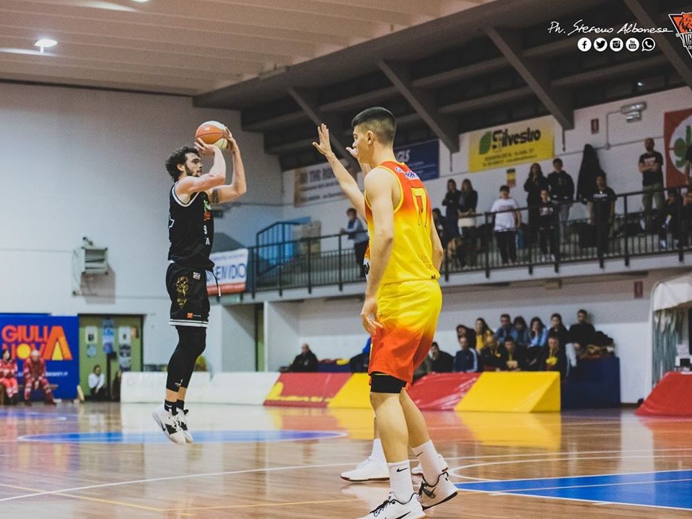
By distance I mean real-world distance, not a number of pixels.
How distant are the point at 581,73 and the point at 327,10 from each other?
5.42 m

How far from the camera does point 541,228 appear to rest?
2243 centimetres

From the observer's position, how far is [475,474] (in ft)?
24.5

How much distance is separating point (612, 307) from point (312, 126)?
38.8ft

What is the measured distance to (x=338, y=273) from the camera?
2819 cm

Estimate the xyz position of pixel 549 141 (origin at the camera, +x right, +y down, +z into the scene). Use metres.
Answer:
(4.53, -2.63, 25.04)

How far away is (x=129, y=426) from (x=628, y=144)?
13.3 metres

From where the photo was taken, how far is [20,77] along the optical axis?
1166 inches

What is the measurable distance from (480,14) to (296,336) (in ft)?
38.3

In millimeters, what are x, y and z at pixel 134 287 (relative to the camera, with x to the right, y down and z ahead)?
(-5942, 791, 31558)

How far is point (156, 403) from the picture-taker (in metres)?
28.4

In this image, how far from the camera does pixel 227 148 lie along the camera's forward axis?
29.0ft

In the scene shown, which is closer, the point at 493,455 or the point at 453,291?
the point at 493,455

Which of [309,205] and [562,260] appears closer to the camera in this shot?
[562,260]

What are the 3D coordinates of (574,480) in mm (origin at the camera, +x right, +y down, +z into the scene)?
(1412, 1367, 6970)

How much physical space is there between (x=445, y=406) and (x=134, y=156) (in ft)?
47.5

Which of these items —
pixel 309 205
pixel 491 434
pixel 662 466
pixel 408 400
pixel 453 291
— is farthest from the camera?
pixel 309 205

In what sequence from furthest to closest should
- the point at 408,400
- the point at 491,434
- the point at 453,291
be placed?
the point at 453,291 > the point at 491,434 > the point at 408,400

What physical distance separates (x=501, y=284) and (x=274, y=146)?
1071 centimetres

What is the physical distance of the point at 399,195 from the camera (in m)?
5.58

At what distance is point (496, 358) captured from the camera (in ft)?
70.9

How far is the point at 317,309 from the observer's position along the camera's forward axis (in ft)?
101

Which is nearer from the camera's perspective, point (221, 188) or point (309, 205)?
point (221, 188)
